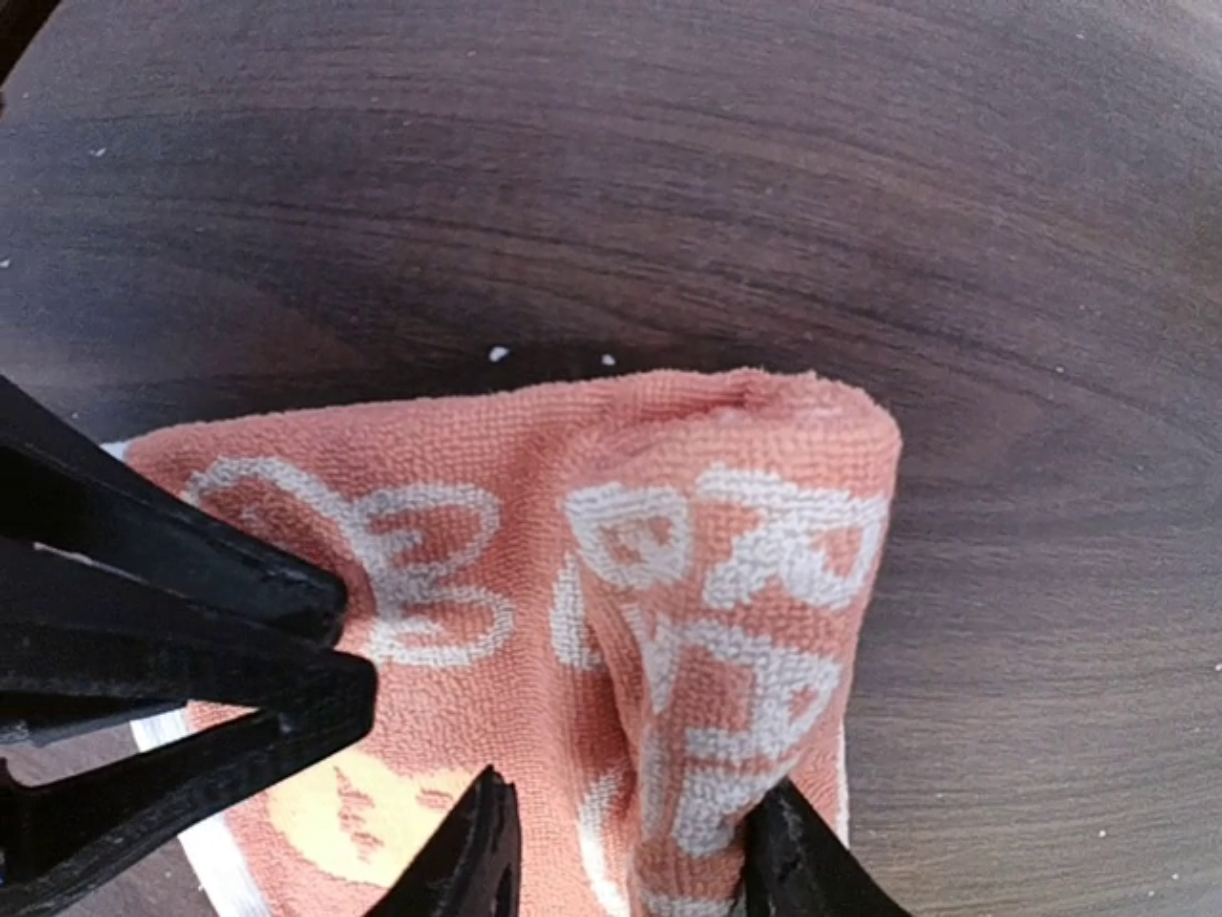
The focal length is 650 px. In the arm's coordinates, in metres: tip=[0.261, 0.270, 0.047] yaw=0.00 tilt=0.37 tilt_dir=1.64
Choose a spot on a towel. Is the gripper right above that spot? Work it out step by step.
Towel: pixel (608, 577)
Where the gripper would land: (631, 801)
Offset right in the image ≈ -0.003 m
Offset up in the image ≈ 0.037 m
Image right, in the arm's axes = (cos(yaw), sin(yaw)) = (cos(0.00), sin(0.00)) = (1.000, 0.000)
Image up, in the arm's axes = (-sin(yaw), cos(yaw)) = (0.000, 1.000)
Move = offset right × image right + offset up × image up = -0.003 × (1.000, 0.000) + 0.037 × (0.000, 1.000) = (-0.003, 0.037) m
New position = tip + move = (0.261, 0.270) + (-0.003, 0.037) = (0.258, 0.307) m
Distance to move = √((-0.003)² + 0.037²) = 0.037 m
Lined up (within 0.02 m)? 0.037 ≥ 0.02, so no
